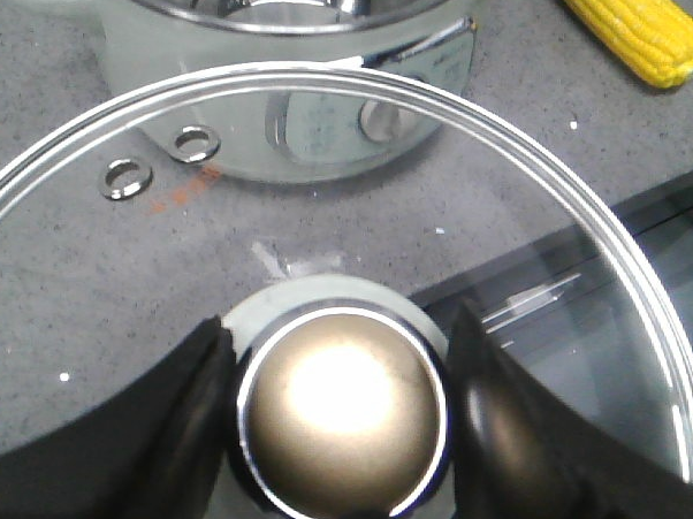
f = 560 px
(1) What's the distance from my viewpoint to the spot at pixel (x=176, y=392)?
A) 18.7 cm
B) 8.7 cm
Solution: B
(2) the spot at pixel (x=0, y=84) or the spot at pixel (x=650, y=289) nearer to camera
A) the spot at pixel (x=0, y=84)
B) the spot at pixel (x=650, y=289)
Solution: B
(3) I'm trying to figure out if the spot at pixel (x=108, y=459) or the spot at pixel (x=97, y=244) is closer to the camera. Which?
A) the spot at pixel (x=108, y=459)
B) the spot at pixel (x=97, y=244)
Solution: A
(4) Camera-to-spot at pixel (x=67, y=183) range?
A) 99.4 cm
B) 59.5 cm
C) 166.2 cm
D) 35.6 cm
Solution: D
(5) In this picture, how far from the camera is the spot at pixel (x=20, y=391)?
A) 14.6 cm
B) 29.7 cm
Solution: B
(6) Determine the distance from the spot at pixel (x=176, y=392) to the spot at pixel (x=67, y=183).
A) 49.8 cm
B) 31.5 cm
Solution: B
